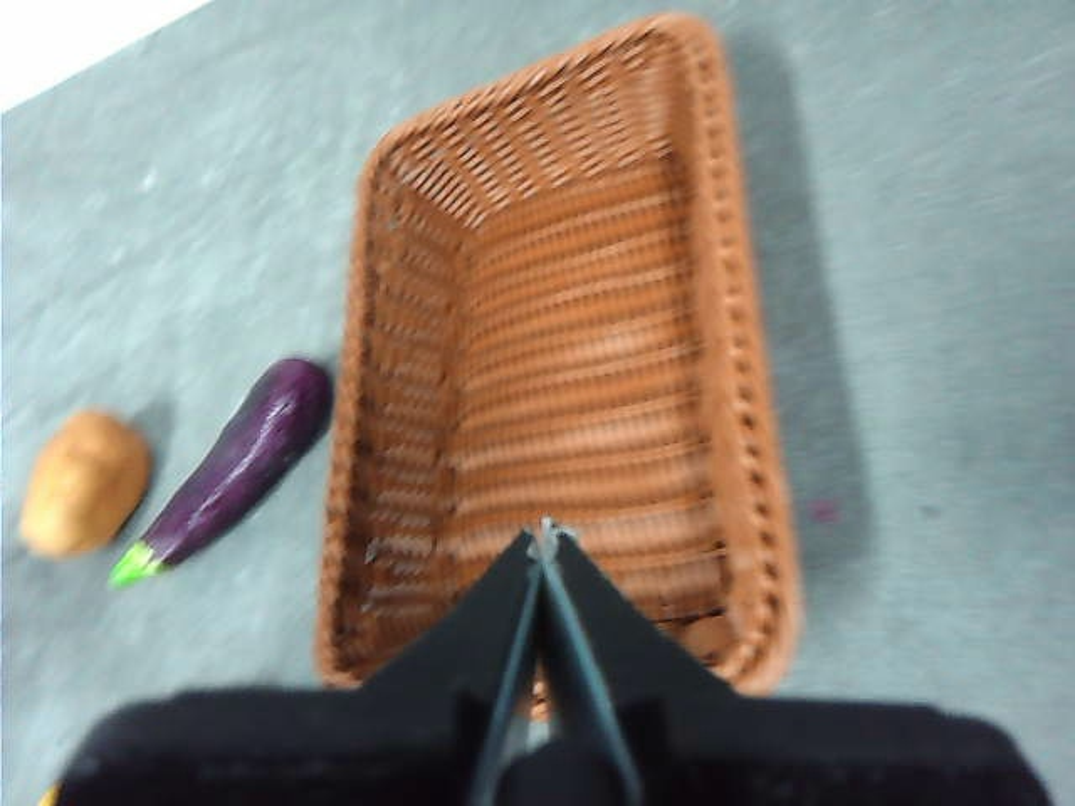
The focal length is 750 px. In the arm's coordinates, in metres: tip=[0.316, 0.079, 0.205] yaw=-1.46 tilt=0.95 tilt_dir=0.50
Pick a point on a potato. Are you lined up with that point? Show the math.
Potato: pixel (86, 484)
Going straight down, the gripper lands at: (736, 654)
Error right in the image ≈ -0.381 m
Error up in the image ≈ 0.125 m
Image right, in the arm's axes = (cos(yaw), sin(yaw)) = (cos(-1.46), sin(-1.46)) = (0.111, -0.994)
Image up, in the arm's axes = (-sin(yaw), cos(yaw)) = (0.994, 0.111)
Move = error right × image right + error up × image up = -0.381 × (0.111, -0.994) + 0.125 × (0.994, 0.111) = (0.082, 0.393) m
Target = tip + move = (0.316, 0.079) + (0.082, 0.393) = (0.398, 0.472) m
Distance to move = √(0.082² + 0.393²) = 0.401 m
Lined up (within 0.02 m)? 0.401 ≥ 0.02, so no
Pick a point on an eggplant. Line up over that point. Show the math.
Eggplant: pixel (234, 462)
Going straight down, the gripper lands at: (736, 654)
Error right in the image ≈ -0.274 m
Error up in the image ≈ 0.124 m
Image right, in the arm's axes = (cos(yaw), sin(yaw)) = (cos(-1.46), sin(-1.46)) = (0.111, -0.994)
Image up, in the arm's axes = (-sin(yaw), cos(yaw)) = (0.994, 0.111)
Move = error right × image right + error up × image up = -0.274 × (0.111, -0.994) + 0.124 × (0.994, 0.111) = (0.093, 0.286) m
Target = tip + move = (0.316, 0.079) + (0.093, 0.286) = (0.409, 0.365) m
Distance to move = √(0.093² + 0.286²) = 0.301 m
Already lined up (within 0.02 m)? 0.301 ≥ 0.02, so no
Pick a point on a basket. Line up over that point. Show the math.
Basket: pixel (555, 336)
Going straight down, the gripper lands at: (736, 654)
Error right in the image ≈ -0.078 m
Error up in the image ≈ 0.155 m
Image right, in the arm's axes = (cos(yaw), sin(yaw)) = (cos(-1.46), sin(-1.46)) = (0.111, -0.994)
Image up, in the arm's axes = (-sin(yaw), cos(yaw)) = (0.994, 0.111)
Move = error right × image right + error up × image up = -0.078 × (0.111, -0.994) + 0.155 × (0.994, 0.111) = (0.145, 0.095) m
Target = tip + move = (0.316, 0.079) + (0.145, 0.095) = (0.461, 0.174) m
Distance to move = √(0.145² + 0.095²) = 0.173 m
Already lined up (within 0.02 m)? 0.173 ≥ 0.02, so no
